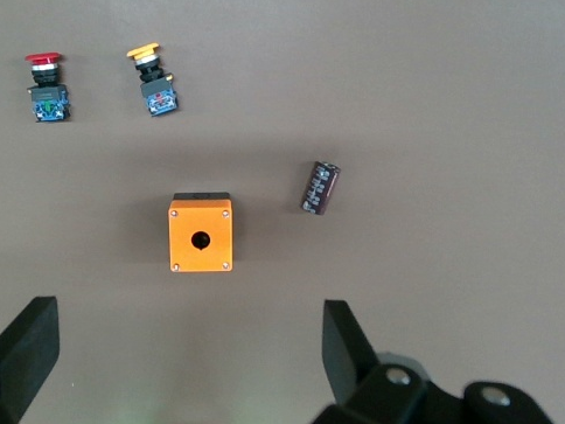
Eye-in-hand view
Horizontally in the camera view, the space between the red button at 48,88 and the dark cylinder at 321,188 lies on which side of the dark cylinder at 321,188, left or right?
a) right
b) left
b
A guess about which side of the dark cylinder at 321,188 the red button at 48,88 is on turned out incorrect. Which side was guessed, left or right?
a) right
b) left
a
